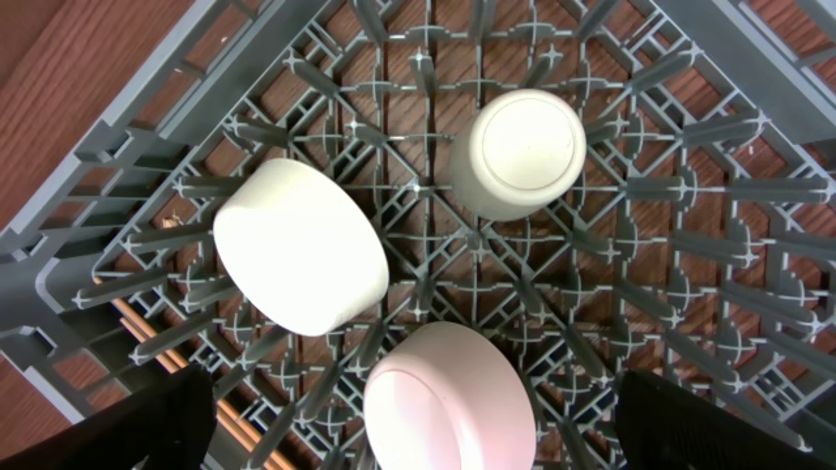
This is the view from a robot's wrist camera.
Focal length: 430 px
### How long would a straight line from the white cup @ [301, 250] to the grey dish rack @ [498, 278] be?
[A] 106 cm [B] 17 cm [C] 31 cm [D] 57 cm
B

### Hey, how wide's the white cup @ [301, 250]?
[A] 10 cm [B] 21 cm
A

### Say the depth of the wooden stick @ [135, 324].
[A] 121 cm [B] 35 cm [C] 66 cm [D] 225 cm
B

### Give me the depth of the white cup @ [301, 250].
[A] 23 cm [B] 15 cm
A

